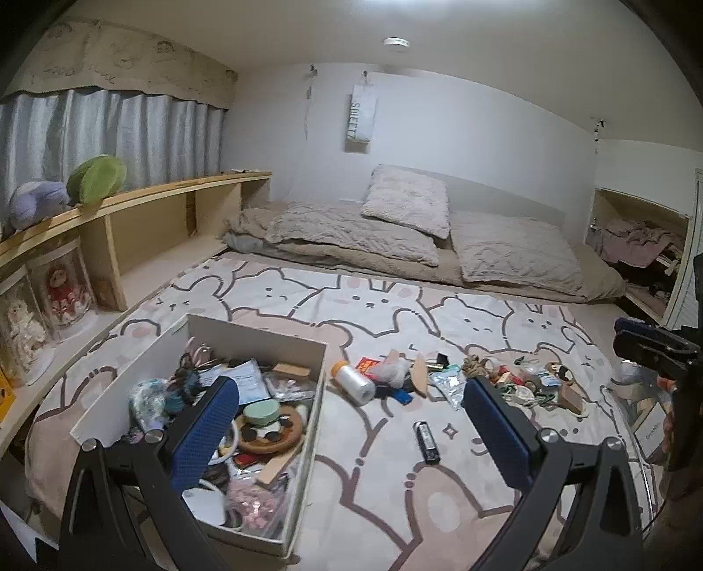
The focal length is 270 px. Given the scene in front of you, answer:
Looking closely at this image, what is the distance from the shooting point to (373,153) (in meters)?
1.192

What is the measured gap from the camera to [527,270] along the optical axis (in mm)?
940

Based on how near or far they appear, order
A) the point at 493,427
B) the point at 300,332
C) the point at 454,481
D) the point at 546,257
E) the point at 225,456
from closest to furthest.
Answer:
the point at 493,427 < the point at 225,456 < the point at 454,481 < the point at 300,332 < the point at 546,257

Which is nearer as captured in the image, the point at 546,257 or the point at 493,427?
the point at 493,427

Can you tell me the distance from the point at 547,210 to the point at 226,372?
167.9 centimetres

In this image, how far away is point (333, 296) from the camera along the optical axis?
2.614 ft

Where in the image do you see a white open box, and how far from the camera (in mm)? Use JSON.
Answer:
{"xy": [259, 336], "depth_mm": 416}

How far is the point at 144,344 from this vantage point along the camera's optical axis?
1.462 feet

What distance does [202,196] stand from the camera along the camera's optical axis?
3.362 ft

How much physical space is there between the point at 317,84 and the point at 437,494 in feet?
5.192

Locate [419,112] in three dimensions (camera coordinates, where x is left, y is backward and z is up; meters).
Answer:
(-0.351, -1.061, 0.930)

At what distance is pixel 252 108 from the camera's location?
111.3 cm

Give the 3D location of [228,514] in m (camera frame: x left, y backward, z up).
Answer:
(0.119, -0.186, -0.212)

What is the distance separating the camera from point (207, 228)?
3.559ft

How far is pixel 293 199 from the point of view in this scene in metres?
1.343

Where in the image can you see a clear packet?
(448, 381)

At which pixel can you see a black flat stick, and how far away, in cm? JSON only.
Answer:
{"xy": [426, 442], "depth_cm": 36.5}

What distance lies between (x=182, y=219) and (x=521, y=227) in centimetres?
155.6

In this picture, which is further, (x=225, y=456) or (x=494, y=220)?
(x=494, y=220)

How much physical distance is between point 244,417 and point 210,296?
0.480 m
